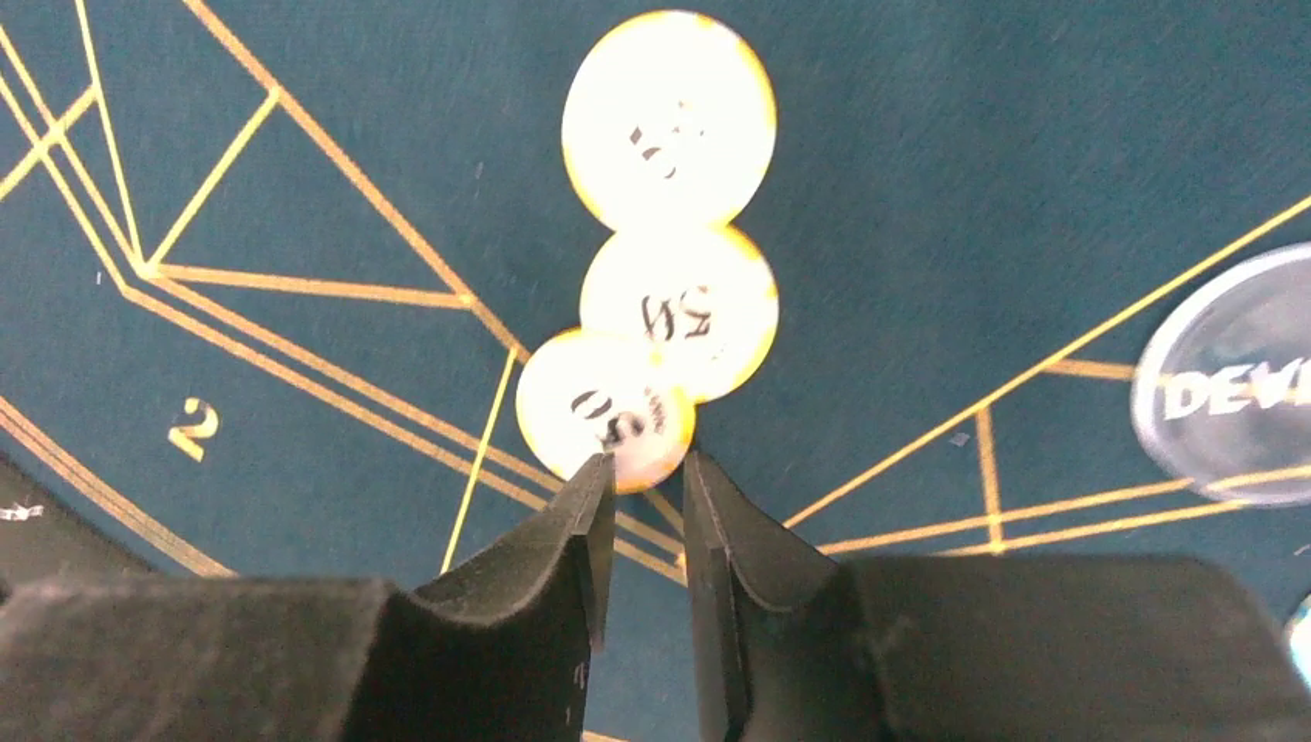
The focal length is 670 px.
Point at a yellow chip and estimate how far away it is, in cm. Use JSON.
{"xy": [667, 127], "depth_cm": 12.8}
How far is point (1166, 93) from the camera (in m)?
0.11
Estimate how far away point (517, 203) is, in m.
0.14
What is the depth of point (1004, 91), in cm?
11.7
